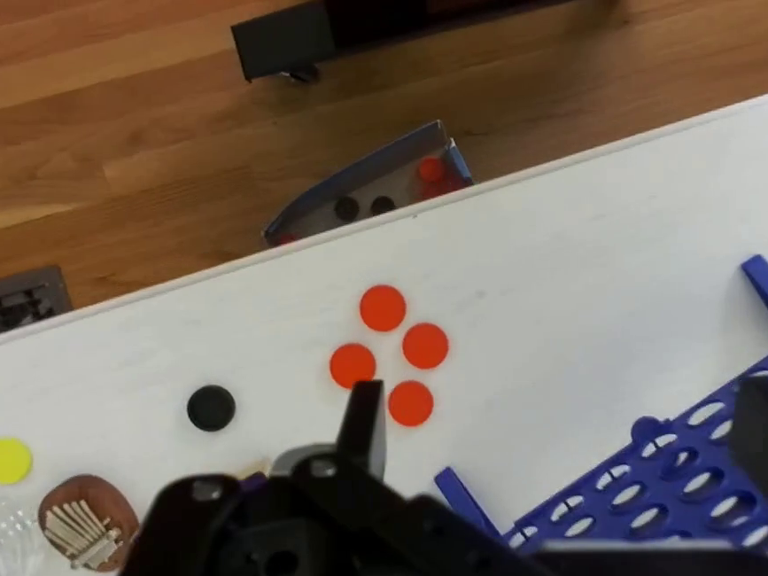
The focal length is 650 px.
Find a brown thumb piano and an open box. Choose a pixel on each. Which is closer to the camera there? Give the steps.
Brown thumb piano: pixel (87, 522), depth ≈ 44.7 cm
Open box: pixel (359, 175), depth ≈ 83.4 cm
Compare the depths: 44.7 < 83.4
Closer: brown thumb piano
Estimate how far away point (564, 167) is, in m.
0.443
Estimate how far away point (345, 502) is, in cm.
10.5
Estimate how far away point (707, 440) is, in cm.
36.1
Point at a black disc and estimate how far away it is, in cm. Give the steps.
Pixel: (211, 407)
Edge pixels: (194, 424), (228, 390)
Span in the image = √((228 − 194)² + (424 − 390)²) = 48 px
True span ≈ 3.5 cm
Distance = focal length × true span / span in the image = 650 × 3.5 / 48 = 47.4 cm
